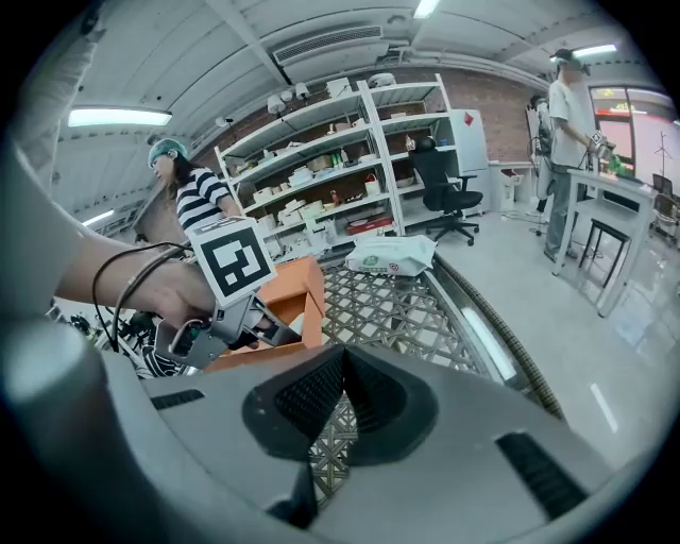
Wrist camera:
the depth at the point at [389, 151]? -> From the viewpoint of this photo, the point at [389, 151] is 6.8 ft away.
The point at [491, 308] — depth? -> The point at [491, 308] lies at roughly 0.6 ft from the camera.
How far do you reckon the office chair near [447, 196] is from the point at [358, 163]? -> The distance from the office chair near [447, 196] to the point at [358, 163] is 3.6 ft.
